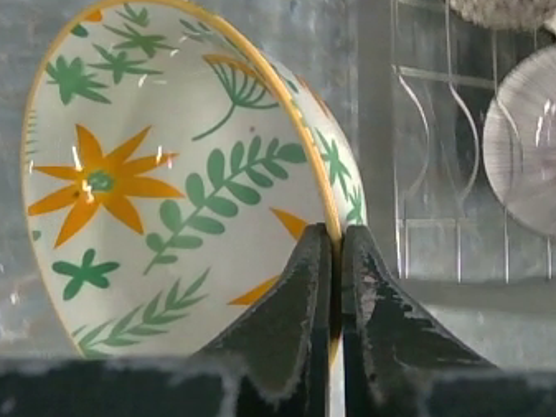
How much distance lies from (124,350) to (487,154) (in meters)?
0.262

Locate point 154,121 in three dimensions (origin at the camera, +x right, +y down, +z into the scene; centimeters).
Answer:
(-3.6, -2.6, 19.1)

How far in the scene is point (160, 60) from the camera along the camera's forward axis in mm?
180

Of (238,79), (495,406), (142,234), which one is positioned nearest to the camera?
(495,406)

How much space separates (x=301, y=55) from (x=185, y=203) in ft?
0.633

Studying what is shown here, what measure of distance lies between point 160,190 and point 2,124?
133 millimetres

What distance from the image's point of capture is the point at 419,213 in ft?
1.312

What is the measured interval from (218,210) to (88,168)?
44 mm

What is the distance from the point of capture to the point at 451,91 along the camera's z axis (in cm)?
41.4

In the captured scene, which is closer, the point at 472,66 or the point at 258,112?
the point at 258,112

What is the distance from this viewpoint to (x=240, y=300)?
190 millimetres

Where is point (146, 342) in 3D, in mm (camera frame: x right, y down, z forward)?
(-38, 38, 196)

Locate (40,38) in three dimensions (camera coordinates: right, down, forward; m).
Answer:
(-0.108, -0.078, 0.301)

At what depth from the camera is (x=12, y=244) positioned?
29.6cm

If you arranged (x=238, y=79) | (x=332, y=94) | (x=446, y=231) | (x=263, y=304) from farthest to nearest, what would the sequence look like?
(x=446, y=231) > (x=332, y=94) > (x=238, y=79) > (x=263, y=304)

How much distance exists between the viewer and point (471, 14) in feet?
1.182

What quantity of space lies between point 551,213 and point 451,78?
0.371 feet

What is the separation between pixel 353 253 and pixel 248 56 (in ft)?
0.176

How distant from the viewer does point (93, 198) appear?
204 millimetres

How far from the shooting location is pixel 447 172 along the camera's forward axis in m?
0.412

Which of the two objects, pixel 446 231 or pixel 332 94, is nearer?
pixel 332 94

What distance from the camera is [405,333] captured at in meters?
0.085

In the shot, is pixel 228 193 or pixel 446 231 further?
pixel 446 231
